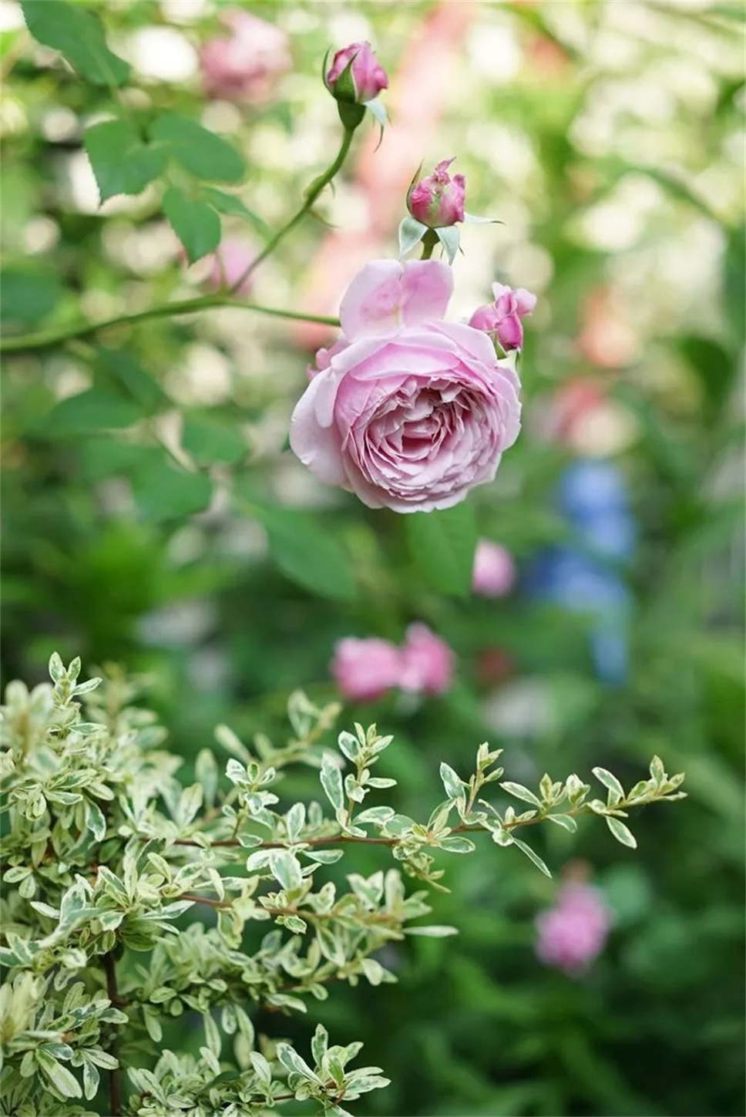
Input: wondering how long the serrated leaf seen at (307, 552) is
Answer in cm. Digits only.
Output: 5.7
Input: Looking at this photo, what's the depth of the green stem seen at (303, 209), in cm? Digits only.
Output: 63.3
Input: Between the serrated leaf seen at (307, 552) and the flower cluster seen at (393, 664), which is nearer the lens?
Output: serrated leaf
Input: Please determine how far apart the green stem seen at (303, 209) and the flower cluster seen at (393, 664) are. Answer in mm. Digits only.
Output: 299
